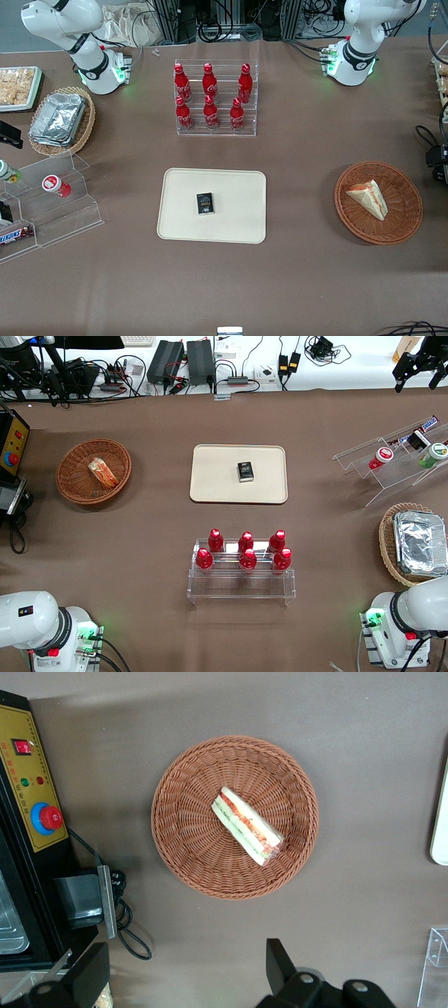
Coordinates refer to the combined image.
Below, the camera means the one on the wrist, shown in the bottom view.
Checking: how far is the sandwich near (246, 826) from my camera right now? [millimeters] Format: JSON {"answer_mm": 438}
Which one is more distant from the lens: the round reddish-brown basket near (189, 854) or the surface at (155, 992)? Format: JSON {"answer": "surface at (155, 992)"}
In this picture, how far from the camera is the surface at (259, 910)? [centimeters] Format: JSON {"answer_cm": 59.0}
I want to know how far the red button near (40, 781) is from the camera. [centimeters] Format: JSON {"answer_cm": 48.5}
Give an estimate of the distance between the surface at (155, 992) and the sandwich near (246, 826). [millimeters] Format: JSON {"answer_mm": 514}
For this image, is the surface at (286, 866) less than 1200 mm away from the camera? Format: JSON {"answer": true}
